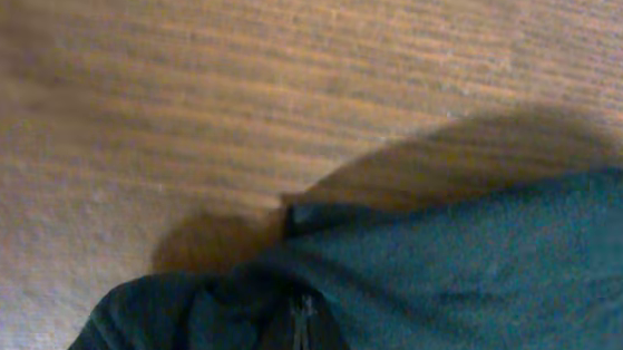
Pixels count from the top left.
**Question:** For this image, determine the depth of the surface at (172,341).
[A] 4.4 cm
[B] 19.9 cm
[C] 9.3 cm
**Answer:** [C] 9.3 cm

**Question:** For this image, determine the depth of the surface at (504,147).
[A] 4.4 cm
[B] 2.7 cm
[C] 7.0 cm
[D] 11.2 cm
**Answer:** [D] 11.2 cm

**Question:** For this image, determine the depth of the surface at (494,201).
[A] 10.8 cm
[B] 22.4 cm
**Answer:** [A] 10.8 cm

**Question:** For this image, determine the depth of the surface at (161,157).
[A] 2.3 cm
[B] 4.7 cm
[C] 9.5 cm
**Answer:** [C] 9.5 cm

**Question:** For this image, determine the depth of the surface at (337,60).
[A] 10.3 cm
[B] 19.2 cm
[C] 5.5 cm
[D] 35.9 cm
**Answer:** [A] 10.3 cm

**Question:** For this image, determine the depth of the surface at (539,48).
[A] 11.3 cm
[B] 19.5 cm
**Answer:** [A] 11.3 cm

